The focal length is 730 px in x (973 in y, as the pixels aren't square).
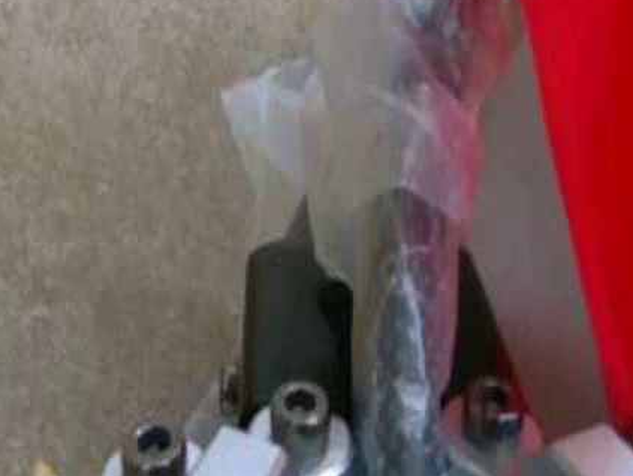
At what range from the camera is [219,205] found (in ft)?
1.40

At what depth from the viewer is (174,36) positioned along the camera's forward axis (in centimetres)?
46.3

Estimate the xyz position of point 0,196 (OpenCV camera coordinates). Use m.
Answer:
(-0.178, -0.017, 0.399)

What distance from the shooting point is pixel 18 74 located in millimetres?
429

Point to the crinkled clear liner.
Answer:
(401, 6)

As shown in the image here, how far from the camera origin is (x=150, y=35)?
18.10 inches

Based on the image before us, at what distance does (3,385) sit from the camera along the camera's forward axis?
14.28 inches

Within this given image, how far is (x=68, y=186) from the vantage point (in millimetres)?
411

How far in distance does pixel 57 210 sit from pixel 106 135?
47mm

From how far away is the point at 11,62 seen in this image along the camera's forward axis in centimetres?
43.1

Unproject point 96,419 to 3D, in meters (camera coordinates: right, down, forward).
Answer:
(-0.113, 0.070, 0.368)

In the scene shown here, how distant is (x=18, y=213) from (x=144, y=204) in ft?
0.23

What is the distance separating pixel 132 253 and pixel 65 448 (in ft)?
0.29

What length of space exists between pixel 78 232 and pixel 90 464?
0.10 metres

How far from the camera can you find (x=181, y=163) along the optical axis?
43.2 cm
